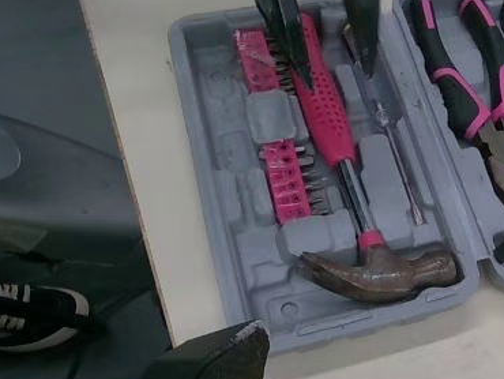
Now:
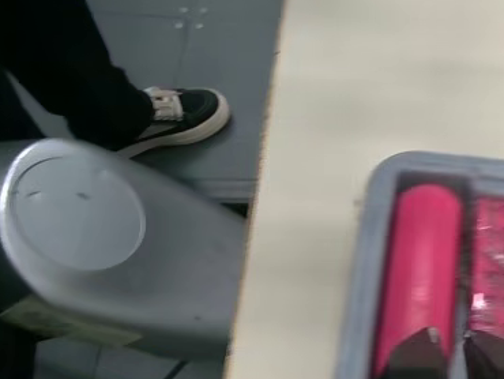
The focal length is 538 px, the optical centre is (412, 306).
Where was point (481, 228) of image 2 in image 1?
[241, 46]
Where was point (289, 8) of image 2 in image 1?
out of view
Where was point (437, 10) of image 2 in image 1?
out of view
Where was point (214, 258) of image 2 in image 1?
[79, 170]
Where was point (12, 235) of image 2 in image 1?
out of view
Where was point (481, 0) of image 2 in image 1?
out of view
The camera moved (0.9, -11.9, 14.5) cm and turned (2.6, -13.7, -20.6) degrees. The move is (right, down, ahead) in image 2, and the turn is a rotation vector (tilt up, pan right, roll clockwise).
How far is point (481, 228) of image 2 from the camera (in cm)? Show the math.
Same point in image 1: (241, 46)
Lens distortion: small
Corrected for the turn = (241, 46) rotated by (-2.6, 13.7, 20.6) degrees = (466, 62)
Parallax in y = 62 - 228 = -166 px
Pixels from centre = 62 - 306 = -244 px
Depth = (focal length * move down - pixels from centre * move ahead) / parallax = (538 * (-11.9) - (-244) * 14.5) / (-166) = (-6402.2 - (-3538)) / (-166) = -2864.2 / (-166) = 17.3 cm
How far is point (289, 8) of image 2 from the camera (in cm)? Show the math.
Same point in image 1: out of view, so can't triangulate
Estimated depth ~ 21.9 cm
